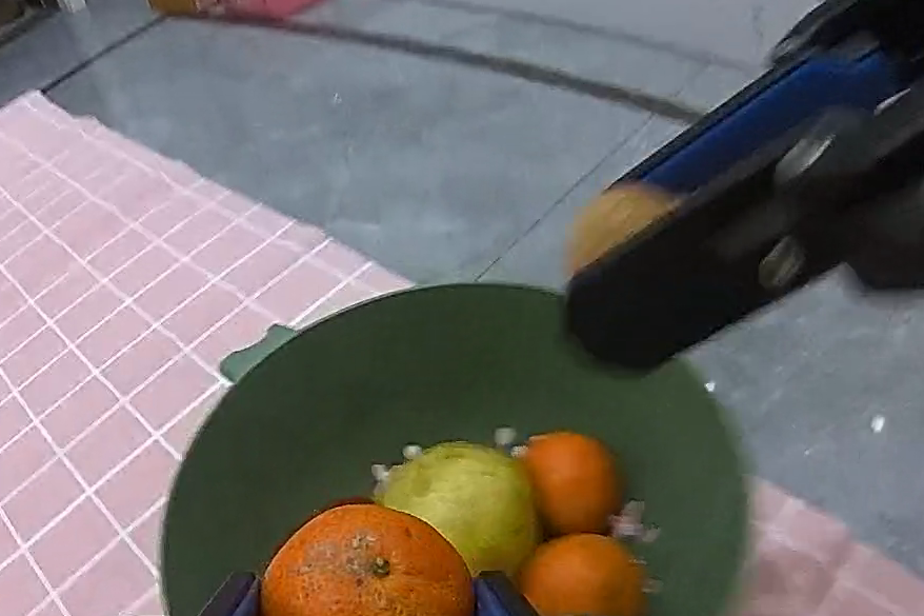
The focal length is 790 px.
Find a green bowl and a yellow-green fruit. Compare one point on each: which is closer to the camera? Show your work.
Green bowl: pixel (433, 363), depth ≈ 31.6 cm
Yellow-green fruit: pixel (474, 492), depth ≈ 25.6 cm
Compare the depths: 25.6 < 31.6
Closer: yellow-green fruit
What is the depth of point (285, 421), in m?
0.303
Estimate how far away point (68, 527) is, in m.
0.362
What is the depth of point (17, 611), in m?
0.334
